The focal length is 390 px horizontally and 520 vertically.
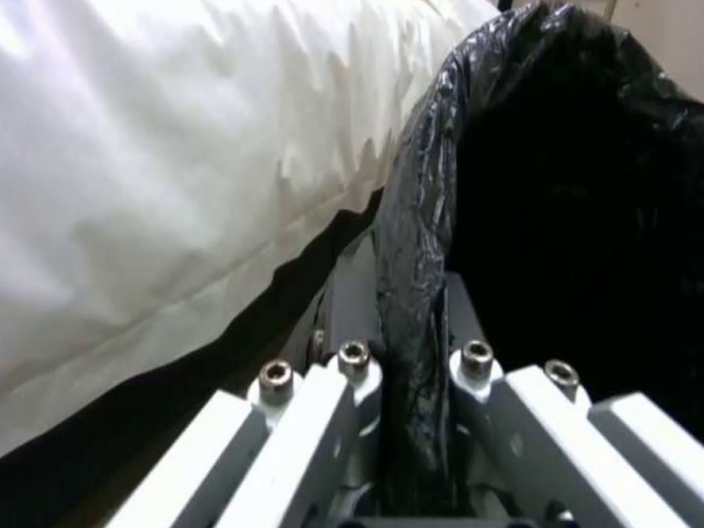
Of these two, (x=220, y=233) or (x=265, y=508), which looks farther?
(x=220, y=233)

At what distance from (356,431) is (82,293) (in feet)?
0.73

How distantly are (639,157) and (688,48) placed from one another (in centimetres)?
132.7

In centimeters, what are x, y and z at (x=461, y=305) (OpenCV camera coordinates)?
(3.1, 0.9, 10.9)

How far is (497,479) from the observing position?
0.285 ft

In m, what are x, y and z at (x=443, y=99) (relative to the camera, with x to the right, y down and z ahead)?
(0.030, -0.040, 0.125)

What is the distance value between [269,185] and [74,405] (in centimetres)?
19.2

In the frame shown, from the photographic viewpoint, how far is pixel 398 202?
11.7 centimetres

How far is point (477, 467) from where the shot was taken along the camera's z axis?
91mm

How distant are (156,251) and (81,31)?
4.17 inches

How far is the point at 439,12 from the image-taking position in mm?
789

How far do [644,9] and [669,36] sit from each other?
0.09m

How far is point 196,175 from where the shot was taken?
0.28m

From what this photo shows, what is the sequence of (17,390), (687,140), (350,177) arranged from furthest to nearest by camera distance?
(350,177) → (17,390) → (687,140)

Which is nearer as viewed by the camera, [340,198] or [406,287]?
[406,287]

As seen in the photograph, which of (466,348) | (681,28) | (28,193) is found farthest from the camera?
(681,28)

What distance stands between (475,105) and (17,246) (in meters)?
0.23

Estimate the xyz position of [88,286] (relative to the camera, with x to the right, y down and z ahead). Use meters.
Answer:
(-0.162, 0.010, 0.237)

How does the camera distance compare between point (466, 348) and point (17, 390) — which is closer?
point (466, 348)

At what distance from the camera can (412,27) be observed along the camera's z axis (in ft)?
2.07

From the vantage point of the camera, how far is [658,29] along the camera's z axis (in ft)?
3.71

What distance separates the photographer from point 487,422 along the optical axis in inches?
3.37

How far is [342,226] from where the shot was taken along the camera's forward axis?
2.109 feet
